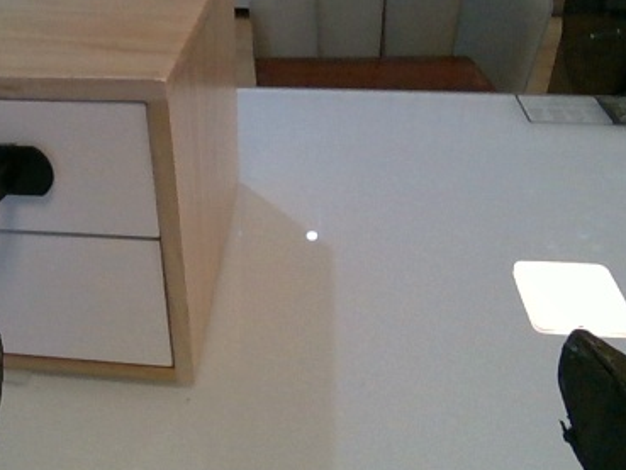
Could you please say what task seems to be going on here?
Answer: The gripper may be about to work with the small wooden cabinet or the white square, but the exact task isn't clear.
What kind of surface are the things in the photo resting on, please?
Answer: A smooth, pale tabletop
What's the depth to pixel (486,89) in metres? Just the number.
Answer: 1.099
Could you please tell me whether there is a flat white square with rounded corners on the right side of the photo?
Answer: Yes, there is a flat white square with rounded corners on the right.
